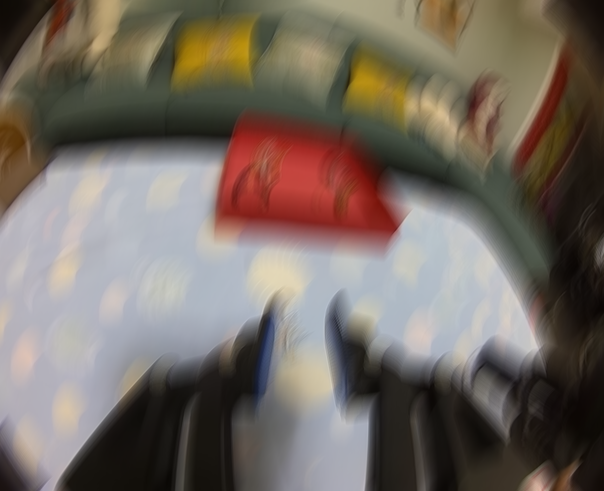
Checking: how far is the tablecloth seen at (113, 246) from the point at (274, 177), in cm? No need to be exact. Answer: 26 cm
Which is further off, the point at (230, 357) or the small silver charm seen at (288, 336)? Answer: The small silver charm seen at (288, 336)
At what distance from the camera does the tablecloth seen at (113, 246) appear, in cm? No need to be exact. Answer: 20 cm
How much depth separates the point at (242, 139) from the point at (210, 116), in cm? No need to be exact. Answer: 30 cm
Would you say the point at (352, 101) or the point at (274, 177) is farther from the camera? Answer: The point at (352, 101)
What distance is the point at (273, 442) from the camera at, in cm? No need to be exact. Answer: 14 cm
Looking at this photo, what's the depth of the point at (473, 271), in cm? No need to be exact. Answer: 37 cm
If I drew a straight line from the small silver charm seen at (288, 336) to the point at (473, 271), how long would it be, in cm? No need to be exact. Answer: 39 cm
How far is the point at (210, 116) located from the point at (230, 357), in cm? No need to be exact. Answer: 87 cm
